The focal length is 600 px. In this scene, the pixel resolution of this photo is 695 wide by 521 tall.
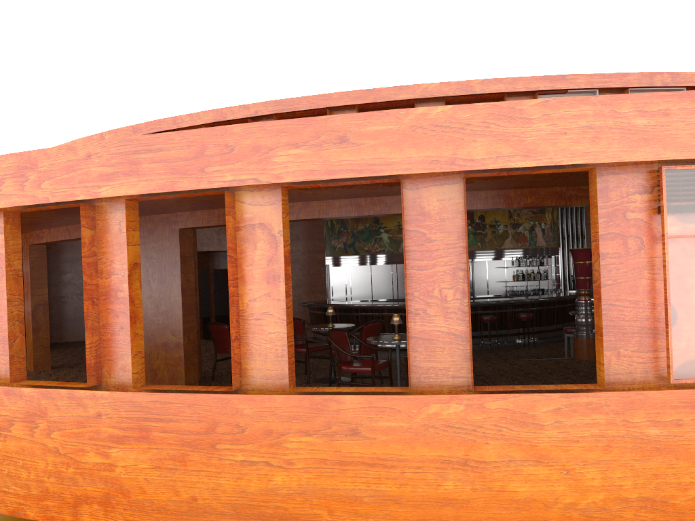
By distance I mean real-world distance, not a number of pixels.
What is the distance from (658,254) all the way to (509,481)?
5.94 ft

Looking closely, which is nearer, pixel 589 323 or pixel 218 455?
pixel 218 455

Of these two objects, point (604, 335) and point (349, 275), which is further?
point (349, 275)

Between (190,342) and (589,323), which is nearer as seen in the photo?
(190,342)

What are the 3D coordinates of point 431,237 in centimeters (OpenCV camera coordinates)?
(59, -22, 418)

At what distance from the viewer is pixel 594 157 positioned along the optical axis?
151 inches

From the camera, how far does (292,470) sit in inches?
163

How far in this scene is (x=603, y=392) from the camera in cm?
385

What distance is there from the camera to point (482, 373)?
799 centimetres

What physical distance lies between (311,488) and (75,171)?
2960 millimetres

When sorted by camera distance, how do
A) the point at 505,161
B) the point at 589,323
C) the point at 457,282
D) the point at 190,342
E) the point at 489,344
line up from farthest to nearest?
the point at 489,344 → the point at 589,323 → the point at 190,342 → the point at 457,282 → the point at 505,161

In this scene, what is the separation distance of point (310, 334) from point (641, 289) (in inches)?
484

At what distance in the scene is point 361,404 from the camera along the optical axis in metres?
4.05

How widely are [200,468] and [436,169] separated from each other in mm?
2682

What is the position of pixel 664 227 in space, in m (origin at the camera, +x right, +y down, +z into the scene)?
(2.07, -0.27, 3.92)

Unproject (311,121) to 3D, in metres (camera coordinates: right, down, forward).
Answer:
(-0.24, -1.00, 4.10)

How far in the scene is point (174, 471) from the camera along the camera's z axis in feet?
14.4

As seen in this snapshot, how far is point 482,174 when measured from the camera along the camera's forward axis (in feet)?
13.2

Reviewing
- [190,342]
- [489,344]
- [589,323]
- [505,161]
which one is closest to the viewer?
[505,161]

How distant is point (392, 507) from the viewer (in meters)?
4.01

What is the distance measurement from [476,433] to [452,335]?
0.67 m

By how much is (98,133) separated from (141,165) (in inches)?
179

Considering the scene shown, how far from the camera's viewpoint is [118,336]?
4779 millimetres
